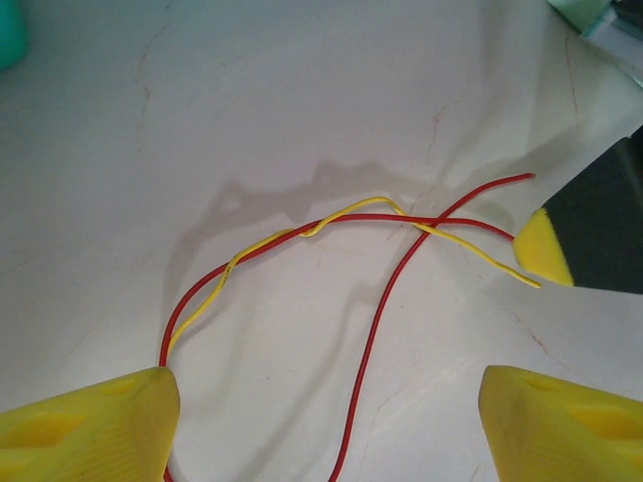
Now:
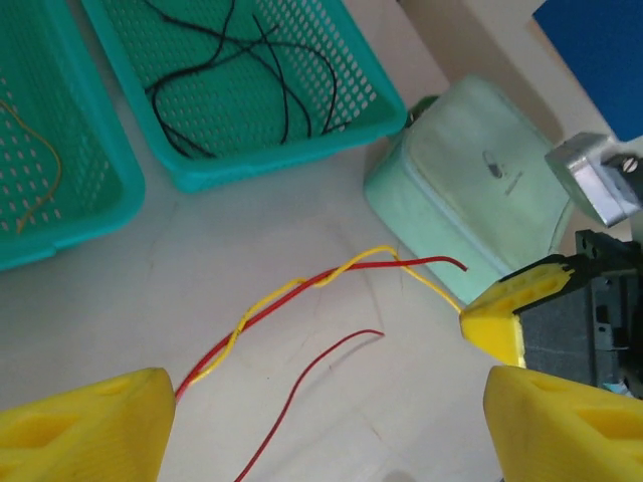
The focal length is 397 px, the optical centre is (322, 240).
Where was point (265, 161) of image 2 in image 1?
out of view
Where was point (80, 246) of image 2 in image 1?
[23, 66]
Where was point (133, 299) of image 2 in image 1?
[122, 148]
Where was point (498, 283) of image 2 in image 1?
moved
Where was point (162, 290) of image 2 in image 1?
[168, 131]
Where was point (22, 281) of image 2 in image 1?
out of view
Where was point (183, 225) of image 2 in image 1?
[190, 19]
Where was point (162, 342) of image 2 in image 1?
[178, 214]
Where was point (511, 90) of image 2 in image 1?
out of view
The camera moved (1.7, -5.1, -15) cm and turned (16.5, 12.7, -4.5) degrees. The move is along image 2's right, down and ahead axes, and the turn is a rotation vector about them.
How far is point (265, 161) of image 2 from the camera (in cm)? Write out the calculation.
Same point in image 1: out of view, so can't triangulate
Depth ~ 30.6 cm
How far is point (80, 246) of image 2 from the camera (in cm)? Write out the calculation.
Same point in image 1: (23, 66)
Lens distortion: small
With the camera's turn undone = (23, 66) rotated by (-16.5, -12.7, 4.5) degrees = (-90, 140)
Shift in x = -90 - 80 = -170 px
Pixels from centre = -90 - 322 = -412 px
Depth = (focal length * move right - pixels from centre * move ahead) / shift = (397 * 1.7 - (-412) * (-15)) / (-170) = (674.9 - 6180) / (-170) = -5505.1 / (-170) = 32.4 cm
